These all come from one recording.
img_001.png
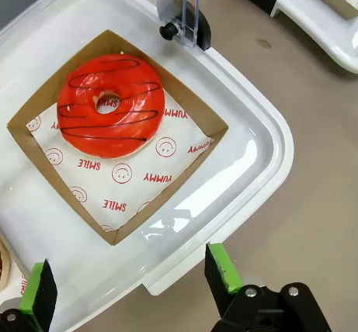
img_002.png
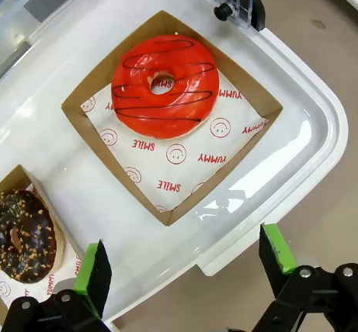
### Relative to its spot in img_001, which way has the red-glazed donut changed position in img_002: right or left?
right

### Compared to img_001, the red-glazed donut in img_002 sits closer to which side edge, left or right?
right

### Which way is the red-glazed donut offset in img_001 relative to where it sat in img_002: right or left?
left

